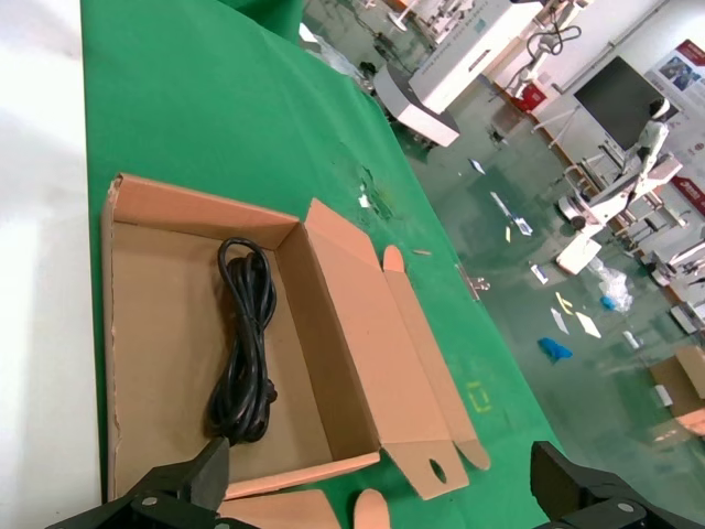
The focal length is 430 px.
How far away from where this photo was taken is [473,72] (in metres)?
3.086

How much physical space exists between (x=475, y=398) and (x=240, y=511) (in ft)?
1.228

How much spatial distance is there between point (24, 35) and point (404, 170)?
0.612 meters

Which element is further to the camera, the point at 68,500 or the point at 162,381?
the point at 162,381

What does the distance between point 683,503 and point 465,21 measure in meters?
3.444

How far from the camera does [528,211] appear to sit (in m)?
4.447

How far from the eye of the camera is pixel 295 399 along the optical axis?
37.9cm

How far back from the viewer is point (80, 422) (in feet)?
0.849

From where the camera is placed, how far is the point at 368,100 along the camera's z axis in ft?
3.192

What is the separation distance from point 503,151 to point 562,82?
307.2cm

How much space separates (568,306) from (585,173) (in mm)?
4232

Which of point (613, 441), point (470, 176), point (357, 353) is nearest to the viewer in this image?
point (357, 353)

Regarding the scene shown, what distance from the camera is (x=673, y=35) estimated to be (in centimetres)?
633.0

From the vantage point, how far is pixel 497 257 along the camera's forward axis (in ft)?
10.189

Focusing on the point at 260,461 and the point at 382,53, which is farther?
the point at 382,53

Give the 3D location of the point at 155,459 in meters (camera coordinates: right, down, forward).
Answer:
(-0.130, 0.125, 0.280)

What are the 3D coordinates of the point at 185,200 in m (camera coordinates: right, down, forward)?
(-0.147, -0.059, 0.374)

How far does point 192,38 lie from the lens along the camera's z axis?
24.34 inches

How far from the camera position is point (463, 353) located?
604mm

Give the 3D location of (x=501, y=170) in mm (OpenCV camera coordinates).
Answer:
(1626, -1076, 4768)

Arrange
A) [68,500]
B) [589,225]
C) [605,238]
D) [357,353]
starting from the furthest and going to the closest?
[605,238] > [589,225] > [357,353] > [68,500]

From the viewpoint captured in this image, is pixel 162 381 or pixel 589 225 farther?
pixel 589 225

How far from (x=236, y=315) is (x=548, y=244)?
4.330 m
